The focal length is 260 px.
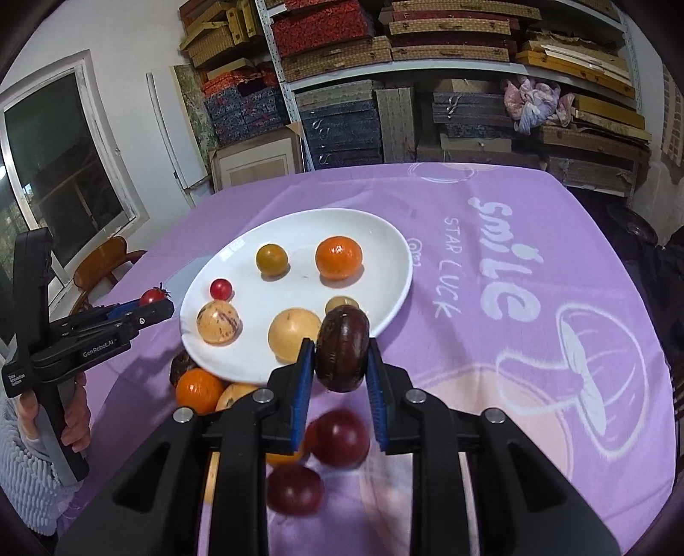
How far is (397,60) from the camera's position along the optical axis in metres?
0.82

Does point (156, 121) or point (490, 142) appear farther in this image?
point (156, 121)

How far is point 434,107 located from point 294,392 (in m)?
1.26

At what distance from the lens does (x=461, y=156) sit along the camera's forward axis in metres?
1.01

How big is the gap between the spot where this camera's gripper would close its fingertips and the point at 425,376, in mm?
94

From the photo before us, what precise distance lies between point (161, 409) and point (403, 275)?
279 millimetres

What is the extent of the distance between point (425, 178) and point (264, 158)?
108.2 cm

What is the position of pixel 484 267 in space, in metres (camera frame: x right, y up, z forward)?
(0.159, 0.016, 0.255)

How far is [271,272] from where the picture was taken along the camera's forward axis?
29.9cm

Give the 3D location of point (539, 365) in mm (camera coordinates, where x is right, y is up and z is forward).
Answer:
(166, -68, 161)

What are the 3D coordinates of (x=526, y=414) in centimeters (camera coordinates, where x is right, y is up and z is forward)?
(13.9, -9.7, 13.7)

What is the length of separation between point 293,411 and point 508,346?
0.631 ft

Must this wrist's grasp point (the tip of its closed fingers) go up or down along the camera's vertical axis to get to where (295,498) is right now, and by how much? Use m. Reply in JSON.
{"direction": "down", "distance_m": 0.085}

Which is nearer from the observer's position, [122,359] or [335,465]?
[335,465]

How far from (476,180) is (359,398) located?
44.4cm

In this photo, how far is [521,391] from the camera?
15.1cm

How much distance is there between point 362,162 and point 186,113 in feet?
3.69

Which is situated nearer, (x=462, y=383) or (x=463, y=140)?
(x=462, y=383)

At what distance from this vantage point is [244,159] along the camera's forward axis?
1299 millimetres

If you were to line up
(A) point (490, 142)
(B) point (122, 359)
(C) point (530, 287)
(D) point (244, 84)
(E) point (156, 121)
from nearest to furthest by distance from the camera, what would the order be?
(C) point (530, 287) → (B) point (122, 359) → (A) point (490, 142) → (E) point (156, 121) → (D) point (244, 84)

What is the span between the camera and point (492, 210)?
0.34 meters

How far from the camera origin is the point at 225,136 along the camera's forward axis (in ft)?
4.55

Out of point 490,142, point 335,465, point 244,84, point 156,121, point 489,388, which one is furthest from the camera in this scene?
point 244,84

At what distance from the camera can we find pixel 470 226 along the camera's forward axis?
1.031ft

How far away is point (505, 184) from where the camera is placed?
1.304ft

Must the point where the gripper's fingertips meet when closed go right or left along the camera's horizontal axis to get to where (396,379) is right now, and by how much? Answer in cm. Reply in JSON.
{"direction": "right", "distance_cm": 2.1}

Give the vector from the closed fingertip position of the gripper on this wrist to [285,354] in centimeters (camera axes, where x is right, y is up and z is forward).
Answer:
(-4.2, -2.1, 7.0)
